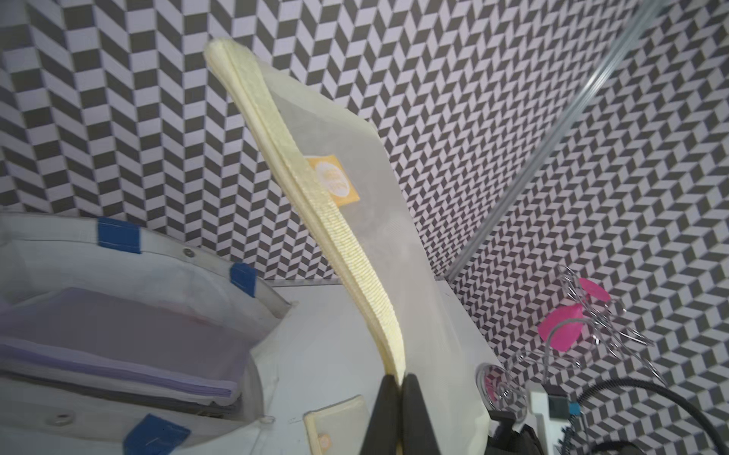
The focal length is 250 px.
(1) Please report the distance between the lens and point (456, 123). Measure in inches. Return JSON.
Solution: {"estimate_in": 22.5}
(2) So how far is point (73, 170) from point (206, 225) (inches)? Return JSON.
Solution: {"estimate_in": 7.2}
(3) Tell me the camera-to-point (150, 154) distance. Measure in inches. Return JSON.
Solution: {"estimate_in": 15.3}
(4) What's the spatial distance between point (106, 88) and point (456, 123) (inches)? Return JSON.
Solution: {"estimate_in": 23.0}
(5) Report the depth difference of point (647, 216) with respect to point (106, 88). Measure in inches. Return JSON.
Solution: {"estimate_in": 9.5}
